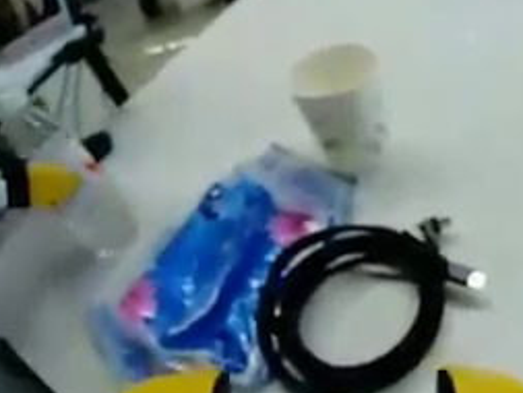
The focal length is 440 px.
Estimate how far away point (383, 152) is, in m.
0.339
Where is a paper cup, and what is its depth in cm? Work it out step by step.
Position in the image: (335, 79)
Opposite edges: (303, 115), (381, 105)
Apparent size = √((381 - 303)² + (115 - 105)²) = 79 px
Real size ≈ 5.3 cm
Distance from the camera = focal length × real size / apparent size = 440 × 5.3 / 79 = 29.5 cm
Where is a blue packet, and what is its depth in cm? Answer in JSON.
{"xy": [185, 313], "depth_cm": 24.0}
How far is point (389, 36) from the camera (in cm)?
48.5
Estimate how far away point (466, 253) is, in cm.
24.6
